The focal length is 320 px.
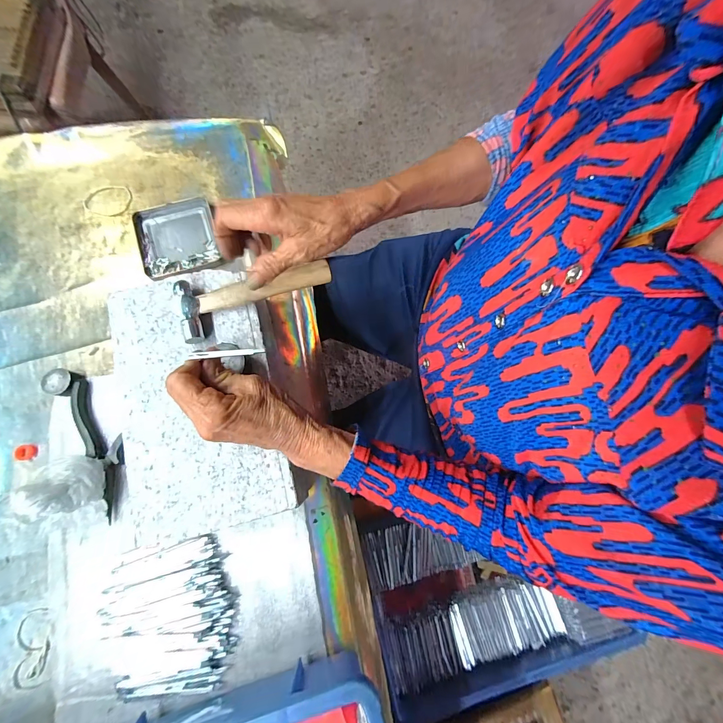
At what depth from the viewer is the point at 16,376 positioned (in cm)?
38.3

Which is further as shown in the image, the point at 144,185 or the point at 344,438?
the point at 144,185

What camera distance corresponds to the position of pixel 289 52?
4.010ft

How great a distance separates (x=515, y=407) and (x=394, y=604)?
0.577 metres

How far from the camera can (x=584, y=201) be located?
177 millimetres

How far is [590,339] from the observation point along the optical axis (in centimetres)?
17.3

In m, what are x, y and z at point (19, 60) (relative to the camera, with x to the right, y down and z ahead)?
(-0.697, -0.615, 0.661)

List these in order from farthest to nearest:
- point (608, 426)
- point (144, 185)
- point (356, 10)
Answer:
point (356, 10), point (144, 185), point (608, 426)

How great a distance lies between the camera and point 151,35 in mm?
1300

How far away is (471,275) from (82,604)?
0.493m

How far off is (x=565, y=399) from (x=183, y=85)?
1.669 metres

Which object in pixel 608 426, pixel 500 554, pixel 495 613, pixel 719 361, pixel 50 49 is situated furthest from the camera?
pixel 50 49

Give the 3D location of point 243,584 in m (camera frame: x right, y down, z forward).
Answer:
(-0.124, 0.235, 0.342)

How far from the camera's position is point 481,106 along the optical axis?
3.754 ft

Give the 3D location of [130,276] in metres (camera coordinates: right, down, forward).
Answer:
(-0.288, -0.106, 0.403)

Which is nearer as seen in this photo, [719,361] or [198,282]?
[719,361]

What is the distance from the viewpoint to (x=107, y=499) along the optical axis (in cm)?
35.0

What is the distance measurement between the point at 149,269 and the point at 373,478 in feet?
1.263

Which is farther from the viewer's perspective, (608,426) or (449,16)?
(449,16)

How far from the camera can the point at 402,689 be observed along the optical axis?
0.519 m

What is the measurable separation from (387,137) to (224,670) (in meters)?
1.367

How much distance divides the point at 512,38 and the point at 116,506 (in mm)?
1873

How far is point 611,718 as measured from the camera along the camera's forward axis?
81.6cm
